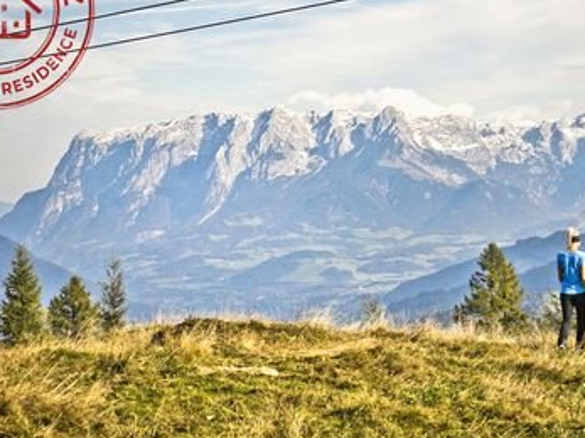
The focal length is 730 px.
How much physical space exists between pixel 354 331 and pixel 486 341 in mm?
2706

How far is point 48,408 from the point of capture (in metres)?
6.89

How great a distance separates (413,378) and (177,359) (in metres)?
3.20

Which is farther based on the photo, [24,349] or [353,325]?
[353,325]

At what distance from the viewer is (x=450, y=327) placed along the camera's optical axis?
1608cm

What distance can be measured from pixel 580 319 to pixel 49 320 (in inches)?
2009

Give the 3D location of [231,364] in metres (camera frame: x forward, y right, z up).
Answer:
(10.01, -0.80, -1.96)

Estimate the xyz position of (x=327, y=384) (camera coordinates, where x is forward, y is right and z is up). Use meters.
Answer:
(9.31, 0.46, -2.10)

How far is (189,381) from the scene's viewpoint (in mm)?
8747

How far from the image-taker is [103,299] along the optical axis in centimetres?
6954

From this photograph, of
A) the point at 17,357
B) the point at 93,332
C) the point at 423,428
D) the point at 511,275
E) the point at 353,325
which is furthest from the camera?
the point at 511,275

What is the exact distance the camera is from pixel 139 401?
775 centimetres

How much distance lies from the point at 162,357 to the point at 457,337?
6775 millimetres

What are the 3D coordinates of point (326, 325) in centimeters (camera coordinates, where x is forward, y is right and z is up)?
(1504, 70, -219)

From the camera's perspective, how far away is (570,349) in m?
13.9

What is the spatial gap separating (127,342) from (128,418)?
3.94 meters

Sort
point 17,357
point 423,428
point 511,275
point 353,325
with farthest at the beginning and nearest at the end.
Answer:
point 511,275 → point 353,325 → point 17,357 → point 423,428

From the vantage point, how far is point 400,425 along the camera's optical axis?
7.43 m

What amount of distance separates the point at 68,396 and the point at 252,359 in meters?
3.76

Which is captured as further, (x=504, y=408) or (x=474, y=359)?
(x=474, y=359)

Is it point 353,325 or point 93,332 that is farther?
point 353,325

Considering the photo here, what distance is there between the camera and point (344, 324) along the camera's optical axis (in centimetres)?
1631

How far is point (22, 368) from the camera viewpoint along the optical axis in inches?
338
